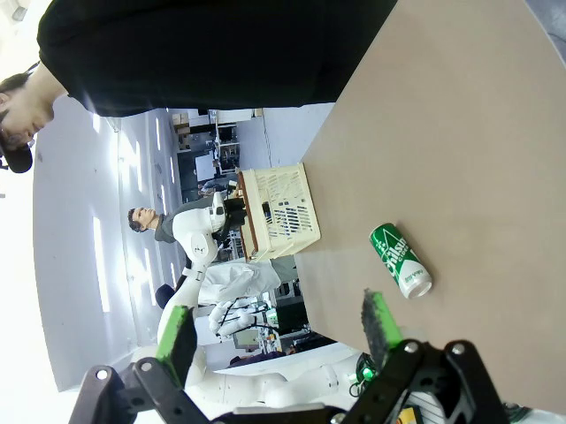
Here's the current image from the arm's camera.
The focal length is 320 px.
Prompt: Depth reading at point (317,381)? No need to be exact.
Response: 1036 millimeters

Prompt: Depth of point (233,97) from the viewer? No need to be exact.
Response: 658 millimeters

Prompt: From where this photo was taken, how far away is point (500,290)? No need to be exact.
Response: 317 millimeters

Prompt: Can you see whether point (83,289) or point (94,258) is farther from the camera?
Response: point (94,258)

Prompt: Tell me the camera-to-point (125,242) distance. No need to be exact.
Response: 4186 millimeters

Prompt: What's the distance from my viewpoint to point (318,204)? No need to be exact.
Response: 927 millimeters

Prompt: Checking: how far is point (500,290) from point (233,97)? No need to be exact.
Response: 616 millimeters

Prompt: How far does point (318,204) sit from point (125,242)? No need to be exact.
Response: 4052 millimeters

